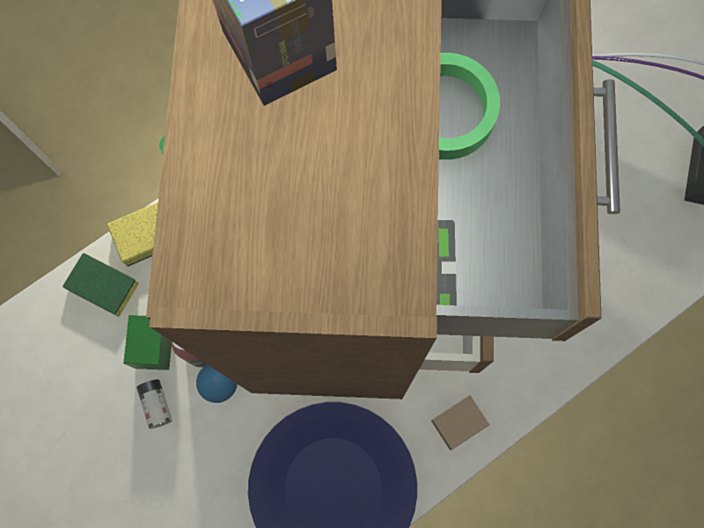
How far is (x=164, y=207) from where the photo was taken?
2.033 feet

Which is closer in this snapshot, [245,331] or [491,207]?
[245,331]

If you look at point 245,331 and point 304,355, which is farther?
point 304,355

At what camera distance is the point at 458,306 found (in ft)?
2.090

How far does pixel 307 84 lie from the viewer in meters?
0.643

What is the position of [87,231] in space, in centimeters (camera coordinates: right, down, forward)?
(-64.3, -7.8, 195.8)

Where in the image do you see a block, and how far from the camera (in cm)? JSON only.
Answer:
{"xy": [145, 346], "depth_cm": 109.1}

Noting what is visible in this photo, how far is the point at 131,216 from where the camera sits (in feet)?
3.839

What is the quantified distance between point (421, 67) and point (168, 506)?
0.733 meters

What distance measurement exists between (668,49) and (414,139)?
80.2 cm

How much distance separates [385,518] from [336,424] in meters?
0.140

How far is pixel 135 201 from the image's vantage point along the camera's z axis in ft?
6.479

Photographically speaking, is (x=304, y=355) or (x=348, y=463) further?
(x=348, y=463)

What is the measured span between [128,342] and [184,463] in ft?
0.604

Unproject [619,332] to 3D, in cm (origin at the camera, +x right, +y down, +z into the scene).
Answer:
(38.2, 9.7, 114.8)

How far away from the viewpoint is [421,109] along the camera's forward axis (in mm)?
636

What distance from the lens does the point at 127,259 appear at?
115.5 centimetres

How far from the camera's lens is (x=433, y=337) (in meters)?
0.591

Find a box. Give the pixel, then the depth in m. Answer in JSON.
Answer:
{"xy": [460, 422], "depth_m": 1.093}
